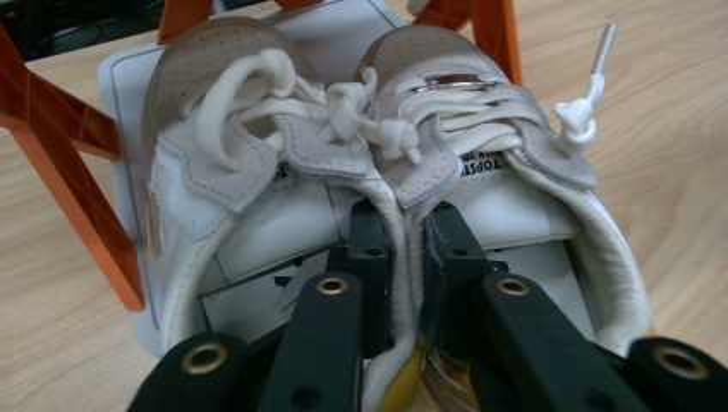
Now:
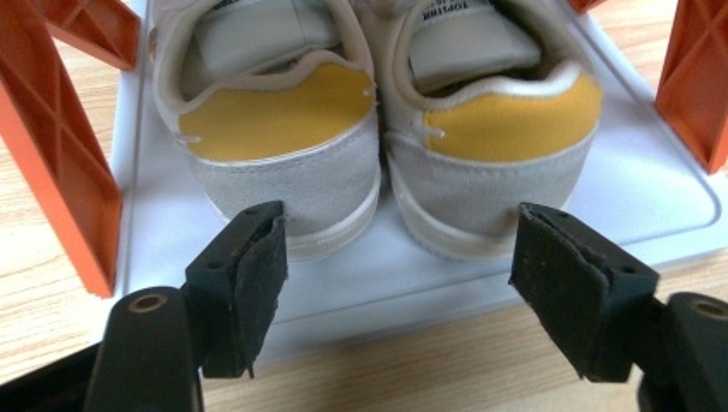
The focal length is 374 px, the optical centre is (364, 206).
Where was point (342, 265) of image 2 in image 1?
hidden
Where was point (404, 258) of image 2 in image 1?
hidden
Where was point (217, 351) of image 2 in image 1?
on the gripper
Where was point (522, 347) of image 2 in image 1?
hidden
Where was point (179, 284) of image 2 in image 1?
hidden
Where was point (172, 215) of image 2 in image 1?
hidden
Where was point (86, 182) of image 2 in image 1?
[113, 239]
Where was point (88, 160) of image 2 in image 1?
[111, 224]
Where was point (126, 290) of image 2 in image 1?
[153, 306]
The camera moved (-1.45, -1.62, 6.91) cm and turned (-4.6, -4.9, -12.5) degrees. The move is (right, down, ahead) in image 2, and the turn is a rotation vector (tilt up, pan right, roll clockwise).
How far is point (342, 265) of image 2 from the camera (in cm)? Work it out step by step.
Same point in image 1: hidden, so can't triangulate
Estimated depth ≈ 13.3 cm
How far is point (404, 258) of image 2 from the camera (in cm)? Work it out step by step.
Same point in image 1: hidden, so can't triangulate
Estimated depth ≈ 13.5 cm
